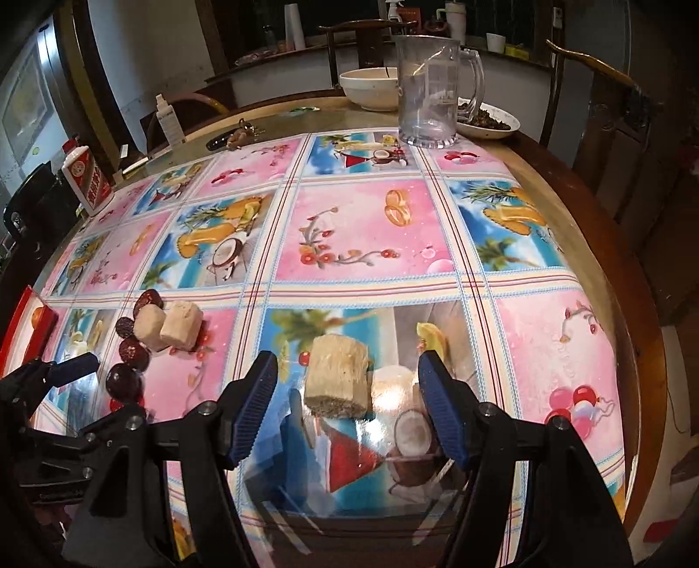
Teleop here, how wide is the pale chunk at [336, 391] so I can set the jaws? 2.9 centimeters, roughly.
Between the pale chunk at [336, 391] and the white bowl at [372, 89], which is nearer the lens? That would be the pale chunk.
